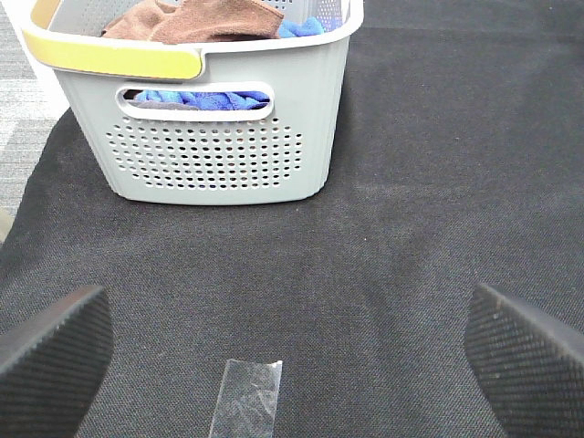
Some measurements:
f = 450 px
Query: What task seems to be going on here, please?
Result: Possibly handling or folding cloths
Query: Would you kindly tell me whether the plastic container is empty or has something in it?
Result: It has some cloths in it.
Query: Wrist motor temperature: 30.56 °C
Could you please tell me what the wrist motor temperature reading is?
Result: 30.56 °C
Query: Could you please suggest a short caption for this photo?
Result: Laundry basket on a dark cloth
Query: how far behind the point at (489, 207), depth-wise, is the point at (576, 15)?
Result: The front-to-back separation from the point at (489, 207) back to the point at (576, 15) is 26.3cm.
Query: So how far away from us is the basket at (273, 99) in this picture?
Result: In camera coordinates, the basket at (273, 99) has a depth of 37.2cm.
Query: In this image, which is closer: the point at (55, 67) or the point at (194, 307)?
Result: Between the point at (55, 67) and the point at (194, 307), the one closer to the camera is the point at (55, 67).
